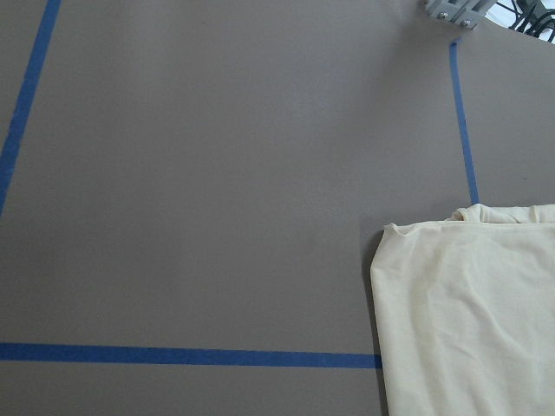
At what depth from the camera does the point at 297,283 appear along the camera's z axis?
0.31m

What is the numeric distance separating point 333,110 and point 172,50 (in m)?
0.15

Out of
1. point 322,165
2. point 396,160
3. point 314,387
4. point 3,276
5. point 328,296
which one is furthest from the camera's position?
point 396,160

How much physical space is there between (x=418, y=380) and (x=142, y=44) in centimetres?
34.5

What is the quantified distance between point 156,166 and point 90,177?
0.151ft

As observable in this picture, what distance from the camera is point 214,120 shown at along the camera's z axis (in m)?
0.33

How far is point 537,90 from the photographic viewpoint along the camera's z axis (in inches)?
19.18

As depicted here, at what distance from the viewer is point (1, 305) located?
0.24m

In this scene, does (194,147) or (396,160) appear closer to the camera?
(194,147)

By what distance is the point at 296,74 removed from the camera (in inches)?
14.83

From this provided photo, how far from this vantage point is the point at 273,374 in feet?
0.92

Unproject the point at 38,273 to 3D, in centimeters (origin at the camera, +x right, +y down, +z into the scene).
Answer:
(-15.2, 4.0, 25.5)

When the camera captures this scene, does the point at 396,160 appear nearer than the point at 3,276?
No

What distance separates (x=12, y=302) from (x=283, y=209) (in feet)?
0.63

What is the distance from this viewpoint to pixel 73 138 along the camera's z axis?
291mm

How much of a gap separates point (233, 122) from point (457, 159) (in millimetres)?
229

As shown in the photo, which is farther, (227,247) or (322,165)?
(322,165)

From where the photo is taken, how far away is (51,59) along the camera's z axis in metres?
0.30

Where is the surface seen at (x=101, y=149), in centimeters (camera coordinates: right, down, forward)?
(-12.9, -4.5, 29.5)

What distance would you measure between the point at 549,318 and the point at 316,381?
0.23 m

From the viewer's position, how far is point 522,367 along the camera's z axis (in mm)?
330

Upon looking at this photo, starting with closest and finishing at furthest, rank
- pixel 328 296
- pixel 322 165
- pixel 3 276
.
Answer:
pixel 3 276, pixel 328 296, pixel 322 165

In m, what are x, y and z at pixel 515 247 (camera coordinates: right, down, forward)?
(0.230, 0.036, 0.390)
